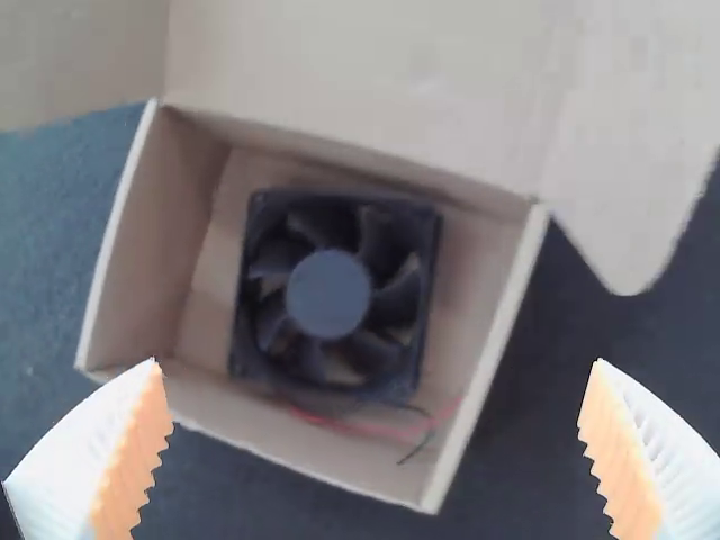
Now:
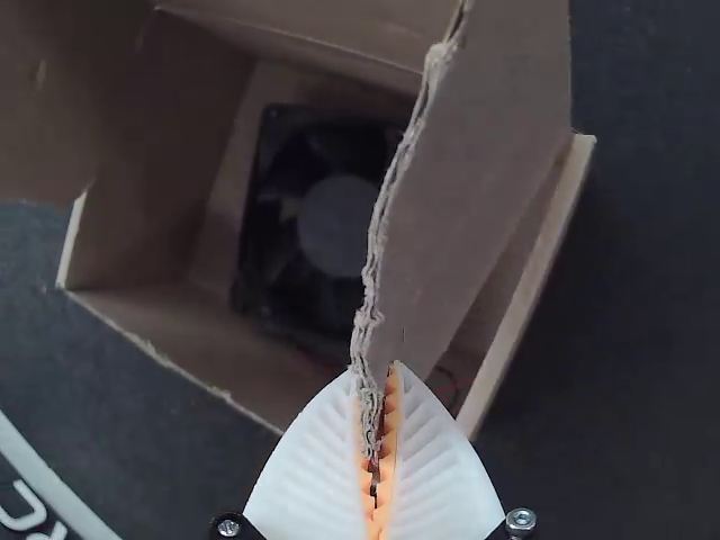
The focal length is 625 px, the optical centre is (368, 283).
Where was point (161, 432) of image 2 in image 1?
[163, 494]
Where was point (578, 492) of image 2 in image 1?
[551, 497]
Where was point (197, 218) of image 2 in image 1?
[185, 295]
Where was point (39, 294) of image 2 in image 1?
[25, 377]
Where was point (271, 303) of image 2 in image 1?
[268, 366]
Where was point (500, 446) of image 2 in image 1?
[478, 467]
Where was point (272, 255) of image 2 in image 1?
[266, 324]
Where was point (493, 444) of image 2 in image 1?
[472, 467]
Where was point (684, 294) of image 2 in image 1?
[623, 320]
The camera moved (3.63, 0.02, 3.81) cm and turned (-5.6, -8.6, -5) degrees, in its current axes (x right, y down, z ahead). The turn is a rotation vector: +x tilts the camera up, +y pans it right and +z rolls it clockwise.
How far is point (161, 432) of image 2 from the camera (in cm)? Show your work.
Same point in image 1: (163, 494)
Lens distortion: too large to triangulate
Depth ≈ 32.5 cm
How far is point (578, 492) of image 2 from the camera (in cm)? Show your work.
Same point in image 1: (551, 497)
Lens distortion: too large to triangulate
Depth ≈ 25.2 cm
